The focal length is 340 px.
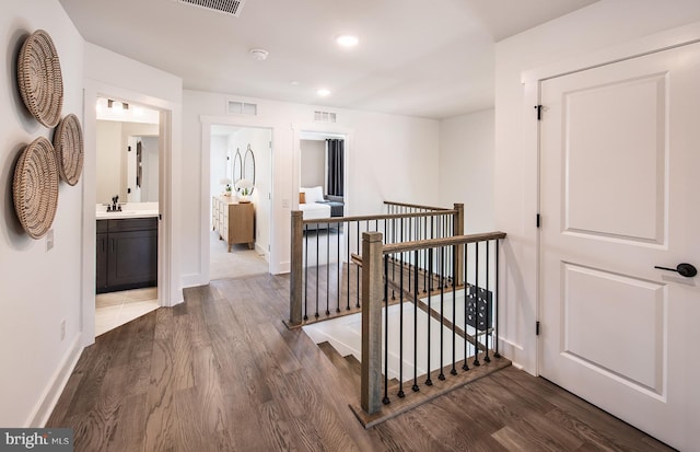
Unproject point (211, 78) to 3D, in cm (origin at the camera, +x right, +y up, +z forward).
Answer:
(-150, 160, 363)

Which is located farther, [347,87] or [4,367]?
[347,87]

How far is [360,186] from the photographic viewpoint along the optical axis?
529 centimetres

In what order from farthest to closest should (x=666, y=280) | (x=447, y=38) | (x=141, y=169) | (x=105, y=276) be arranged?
(x=141, y=169)
(x=105, y=276)
(x=447, y=38)
(x=666, y=280)

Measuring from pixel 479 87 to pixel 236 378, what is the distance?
3.92 metres

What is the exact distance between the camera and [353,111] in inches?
203

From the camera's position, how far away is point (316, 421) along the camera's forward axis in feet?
6.07

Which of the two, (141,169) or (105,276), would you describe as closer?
(105,276)

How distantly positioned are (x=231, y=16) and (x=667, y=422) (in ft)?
11.6

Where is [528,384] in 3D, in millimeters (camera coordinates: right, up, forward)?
(1196, -1061, 2244)

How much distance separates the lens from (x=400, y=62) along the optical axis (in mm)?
3174

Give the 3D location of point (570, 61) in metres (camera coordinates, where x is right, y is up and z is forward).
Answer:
(1.38, 1.03, 2.10)

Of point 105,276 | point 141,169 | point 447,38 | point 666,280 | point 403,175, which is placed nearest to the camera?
point 666,280

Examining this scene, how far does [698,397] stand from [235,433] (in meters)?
2.33

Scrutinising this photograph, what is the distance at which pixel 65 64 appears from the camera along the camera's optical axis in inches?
87.2

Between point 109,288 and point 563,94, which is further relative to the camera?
point 109,288

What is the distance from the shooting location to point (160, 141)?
11.5 feet

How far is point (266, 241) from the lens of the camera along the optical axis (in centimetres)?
588

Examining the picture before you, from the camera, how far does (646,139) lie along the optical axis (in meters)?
1.81

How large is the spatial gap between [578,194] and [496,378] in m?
1.34

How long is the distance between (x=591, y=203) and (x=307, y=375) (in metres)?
2.13

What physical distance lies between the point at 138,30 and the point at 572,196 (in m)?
3.28

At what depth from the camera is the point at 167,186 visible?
138 inches
